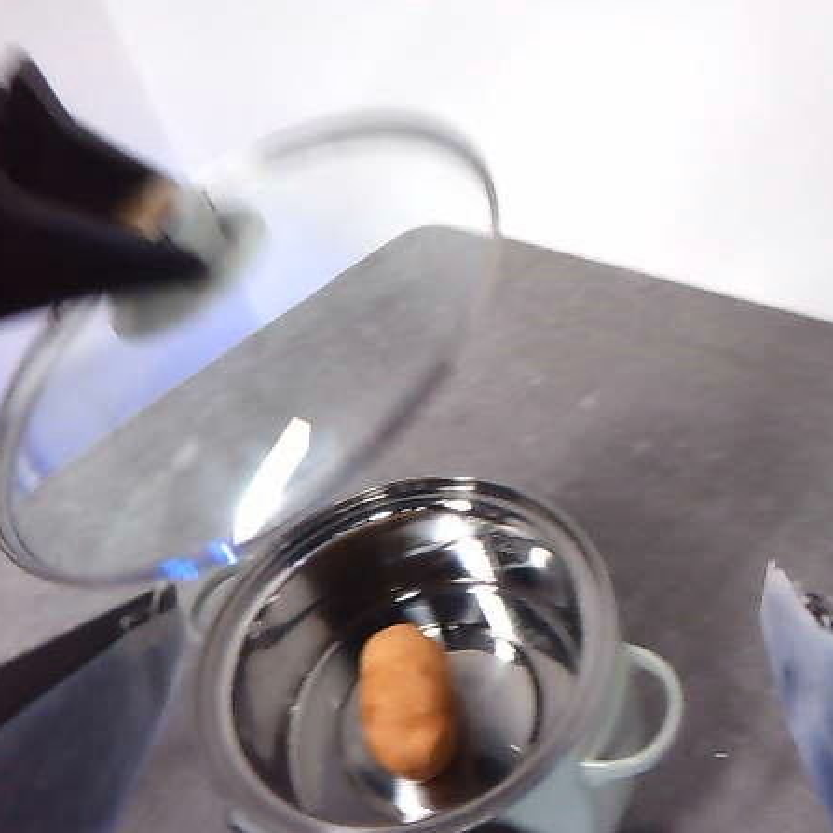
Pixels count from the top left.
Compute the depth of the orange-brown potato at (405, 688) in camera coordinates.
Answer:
18.4 inches
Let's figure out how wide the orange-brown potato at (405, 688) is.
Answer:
2.1 inches
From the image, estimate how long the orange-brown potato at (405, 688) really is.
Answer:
3.4 inches
